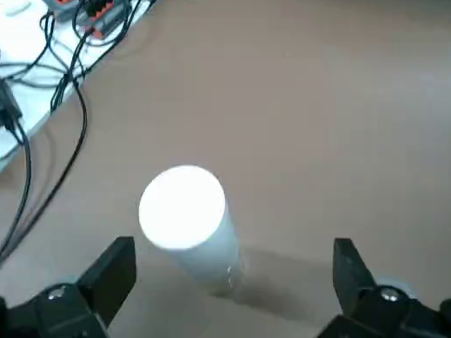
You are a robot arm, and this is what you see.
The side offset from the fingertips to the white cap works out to 4 cm to the left.
